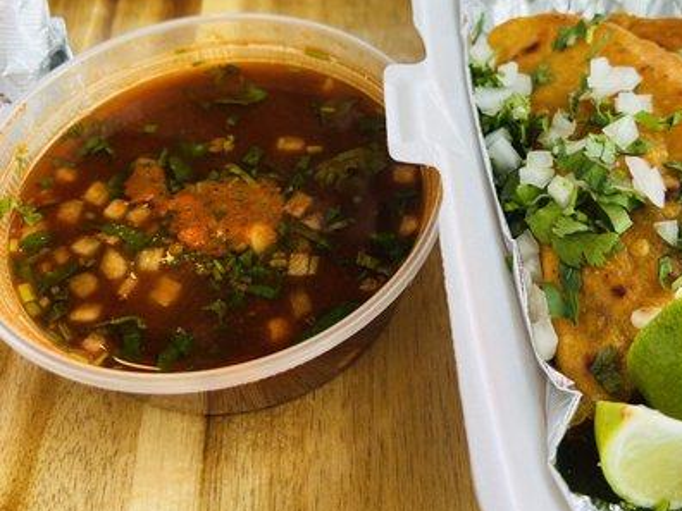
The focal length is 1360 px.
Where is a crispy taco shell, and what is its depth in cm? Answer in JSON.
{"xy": [641, 238], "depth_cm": 40.5}
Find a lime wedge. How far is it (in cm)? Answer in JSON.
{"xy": [677, 460], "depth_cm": 36.5}
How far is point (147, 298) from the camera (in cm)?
41.1
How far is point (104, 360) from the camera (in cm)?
39.8
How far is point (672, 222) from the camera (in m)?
0.404
